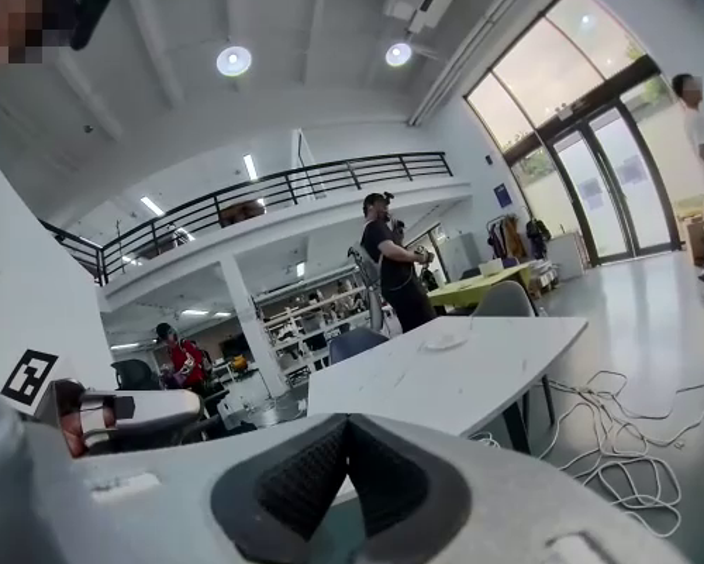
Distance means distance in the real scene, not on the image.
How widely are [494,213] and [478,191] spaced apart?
2.090 ft

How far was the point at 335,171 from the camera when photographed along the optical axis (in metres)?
3.891

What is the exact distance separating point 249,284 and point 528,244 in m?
5.734

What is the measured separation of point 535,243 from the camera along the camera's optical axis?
3.098 metres

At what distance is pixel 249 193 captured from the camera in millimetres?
3442

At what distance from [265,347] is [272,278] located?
7.283ft

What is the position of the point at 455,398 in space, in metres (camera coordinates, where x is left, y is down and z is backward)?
(-0.189, 0.206, -0.328)

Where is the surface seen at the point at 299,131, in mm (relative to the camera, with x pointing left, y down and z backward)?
(1098, -3218, -4048)

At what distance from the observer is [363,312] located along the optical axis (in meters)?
3.479

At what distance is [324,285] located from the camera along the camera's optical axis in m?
3.712

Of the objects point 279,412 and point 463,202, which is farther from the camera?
point 463,202

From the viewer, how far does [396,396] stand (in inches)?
16.52

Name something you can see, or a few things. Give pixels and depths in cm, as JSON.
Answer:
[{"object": "table", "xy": [490, 360], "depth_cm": 40.5}]

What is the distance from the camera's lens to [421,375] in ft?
1.557

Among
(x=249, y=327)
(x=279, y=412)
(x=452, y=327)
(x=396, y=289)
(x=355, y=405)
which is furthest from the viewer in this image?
(x=249, y=327)

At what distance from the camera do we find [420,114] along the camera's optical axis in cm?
439.1

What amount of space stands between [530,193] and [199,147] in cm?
632.9

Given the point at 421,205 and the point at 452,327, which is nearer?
the point at 452,327
